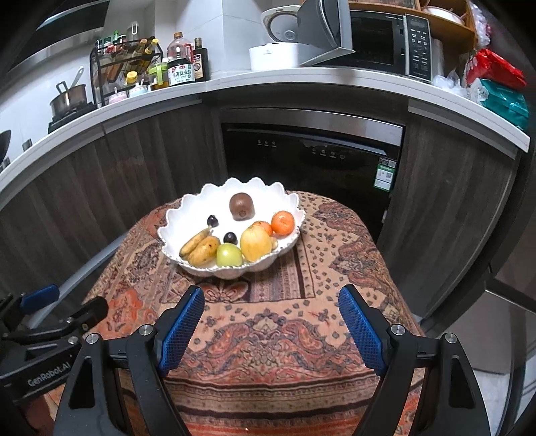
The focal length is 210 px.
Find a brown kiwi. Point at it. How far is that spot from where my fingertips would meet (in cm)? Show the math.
Where the fingertips would meet: at (272, 287), depth: about 12.9 cm
Brown kiwi: at (241, 206), depth: about 44.4 cm
Forward = object depth - fingertip depth = 44.4 - 12.9 = 31.5 cm
Right of the fingertips: about -6.6 cm
Down from the fingertips: about -8.9 cm
Straight-line distance = sqrt(forward^2 + right^2 + down^2) = sqrt(31.5^2 + (-6.6)^2 + (-8.9)^2) = 33.4 cm
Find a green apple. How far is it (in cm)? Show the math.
Location: (228, 255)
Edge pixels: (216, 255), (242, 254)
Apparent size = sqrt((242 - 216)^2 + (255 - 254)^2) = 26 px
Physical size: about 4.4 cm
Distance from the camera = focal length * physical size / apparent size = 210 * 4.4 / 26 = 35.5 cm
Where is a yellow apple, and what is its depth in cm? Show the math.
Location: (255, 243)
Edge pixels: (241, 251), (268, 234)
Apparent size = sqrt((268 - 241)^2 + (251 - 234)^2) = 32 px
Physical size: about 5.3 cm
Distance from the camera = focal length * physical size / apparent size = 210 * 5.3 / 32 = 34.8 cm
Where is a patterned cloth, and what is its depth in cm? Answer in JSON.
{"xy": [268, 328], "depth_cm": 27.4}
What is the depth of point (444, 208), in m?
0.388
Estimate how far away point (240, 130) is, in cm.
63.6
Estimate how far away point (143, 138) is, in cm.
48.9
